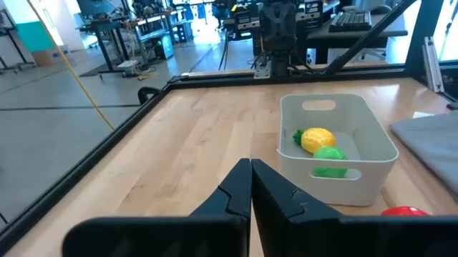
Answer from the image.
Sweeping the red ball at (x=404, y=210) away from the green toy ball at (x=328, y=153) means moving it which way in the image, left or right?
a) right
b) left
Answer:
a
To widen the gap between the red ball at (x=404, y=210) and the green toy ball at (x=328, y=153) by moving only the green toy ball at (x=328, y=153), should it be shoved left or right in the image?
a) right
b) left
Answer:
b
